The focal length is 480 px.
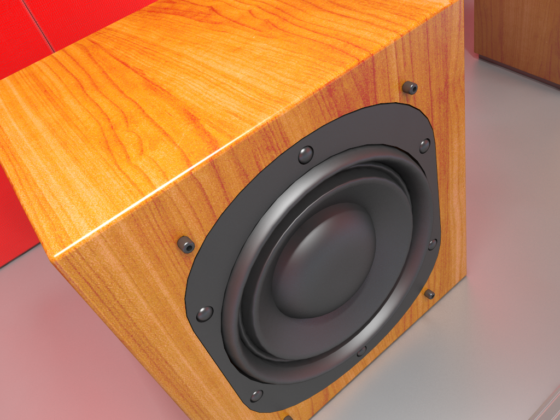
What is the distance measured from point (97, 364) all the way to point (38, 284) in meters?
0.24

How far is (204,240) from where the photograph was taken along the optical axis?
34 cm

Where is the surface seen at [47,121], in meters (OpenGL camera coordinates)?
(-0.20, 0.08, -0.41)

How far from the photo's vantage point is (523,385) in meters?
0.51

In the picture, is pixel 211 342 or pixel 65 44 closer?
pixel 211 342

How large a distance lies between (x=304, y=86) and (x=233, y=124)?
0.19 feet

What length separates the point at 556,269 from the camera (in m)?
0.59

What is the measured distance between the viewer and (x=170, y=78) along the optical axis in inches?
16.2

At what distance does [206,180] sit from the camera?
314 millimetres

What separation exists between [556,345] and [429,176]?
0.80ft

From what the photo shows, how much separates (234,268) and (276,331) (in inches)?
4.2

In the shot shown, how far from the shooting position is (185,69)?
42 centimetres

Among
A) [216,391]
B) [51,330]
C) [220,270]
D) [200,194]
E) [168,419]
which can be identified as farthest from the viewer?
[51,330]

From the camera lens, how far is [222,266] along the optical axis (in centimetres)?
36

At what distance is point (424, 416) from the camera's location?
508 millimetres

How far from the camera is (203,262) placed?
0.34 metres

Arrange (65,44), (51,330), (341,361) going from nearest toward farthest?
(341,361), (51,330), (65,44)

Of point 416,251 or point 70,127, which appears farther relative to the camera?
point 416,251

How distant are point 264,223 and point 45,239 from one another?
0.15 meters

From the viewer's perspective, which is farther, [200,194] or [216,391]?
[216,391]

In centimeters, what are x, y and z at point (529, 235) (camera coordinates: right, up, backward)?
(33, -3, -64)

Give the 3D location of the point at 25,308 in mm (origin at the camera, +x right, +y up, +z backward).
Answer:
(-416, -161, -793)

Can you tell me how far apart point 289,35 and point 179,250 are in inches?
8.2
